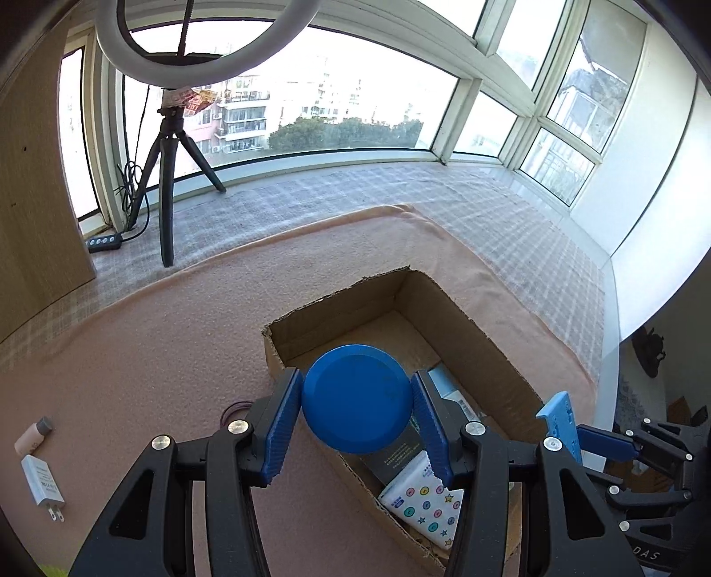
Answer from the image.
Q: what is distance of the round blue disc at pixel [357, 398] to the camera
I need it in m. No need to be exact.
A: 0.11 m
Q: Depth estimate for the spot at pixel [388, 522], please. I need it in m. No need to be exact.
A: 0.13 m
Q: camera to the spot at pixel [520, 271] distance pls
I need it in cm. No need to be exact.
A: 47 cm
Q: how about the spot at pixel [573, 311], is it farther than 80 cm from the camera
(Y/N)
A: N
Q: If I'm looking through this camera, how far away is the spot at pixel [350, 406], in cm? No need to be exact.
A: 11 cm
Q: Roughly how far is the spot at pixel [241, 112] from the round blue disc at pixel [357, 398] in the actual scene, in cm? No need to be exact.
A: 50 cm
